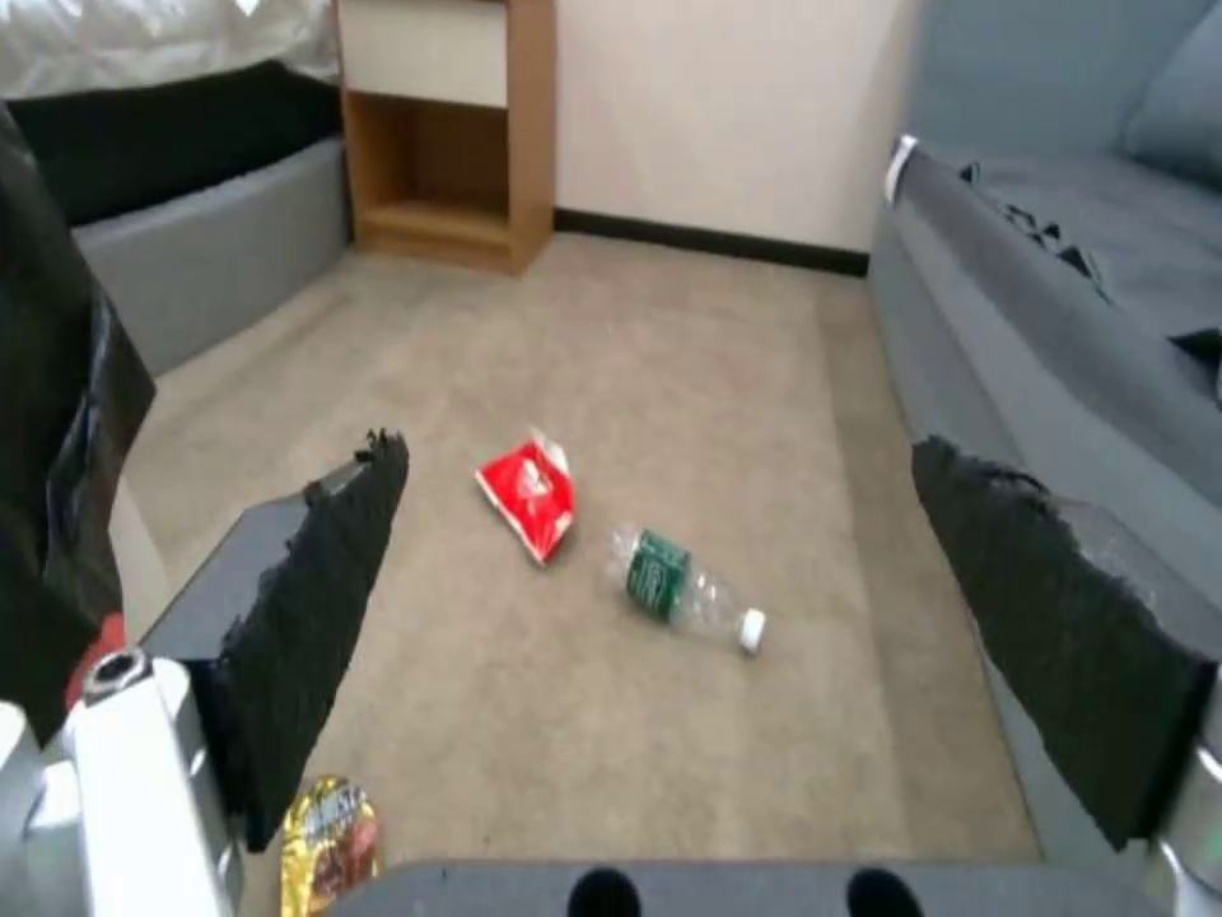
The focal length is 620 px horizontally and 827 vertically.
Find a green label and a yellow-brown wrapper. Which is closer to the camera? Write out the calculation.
Green label: at (660, 562), depth: about 65.9 cm
Yellow-brown wrapper: at (332, 836), depth: about 47.2 cm
Depths: 47.2 < 65.9
Closer: yellow-brown wrapper
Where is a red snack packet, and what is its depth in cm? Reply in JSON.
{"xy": [528, 485], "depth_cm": 77.4}
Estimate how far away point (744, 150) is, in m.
1.501
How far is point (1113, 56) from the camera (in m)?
1.148
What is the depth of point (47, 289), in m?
0.245
